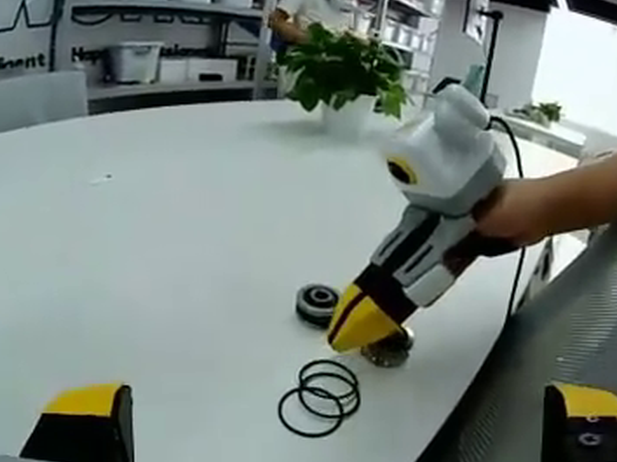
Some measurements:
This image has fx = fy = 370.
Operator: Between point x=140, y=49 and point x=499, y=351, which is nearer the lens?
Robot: Point x=499, y=351, I think.
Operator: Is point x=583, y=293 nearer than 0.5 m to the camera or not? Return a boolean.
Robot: True
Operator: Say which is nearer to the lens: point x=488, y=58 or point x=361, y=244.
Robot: Point x=361, y=244 sits closer.
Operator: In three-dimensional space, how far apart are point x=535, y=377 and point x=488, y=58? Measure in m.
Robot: Around 2.226 m, point to point.
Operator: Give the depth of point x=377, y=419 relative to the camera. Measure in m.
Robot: 0.230 m.
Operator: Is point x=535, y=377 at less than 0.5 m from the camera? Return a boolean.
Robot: True
